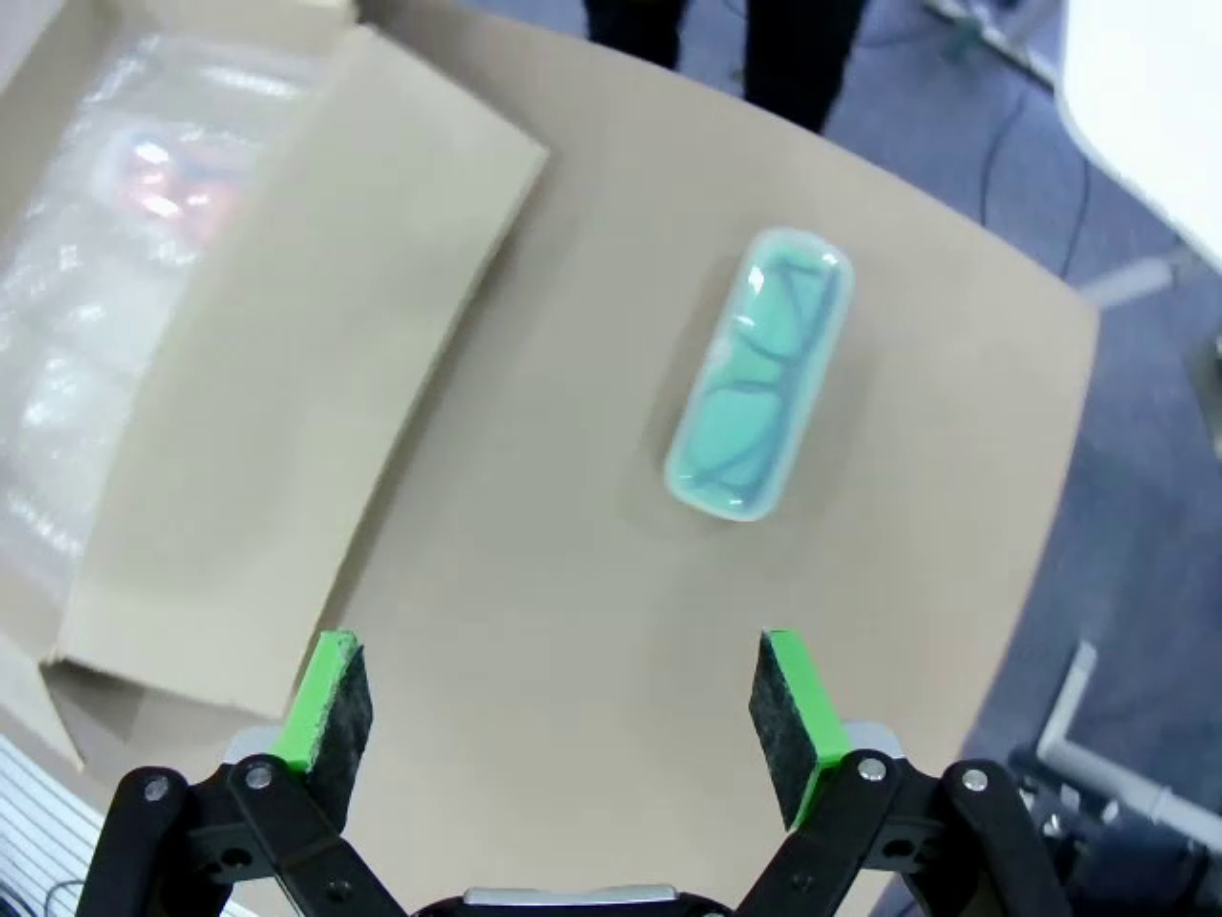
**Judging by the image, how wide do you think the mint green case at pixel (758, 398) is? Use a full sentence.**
To grasp the mint green case at pixel (758, 398), the gripper must open about 6 centimeters.

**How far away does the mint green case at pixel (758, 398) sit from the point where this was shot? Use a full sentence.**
The mint green case at pixel (758, 398) lies at roughly 35 centimeters from the camera.

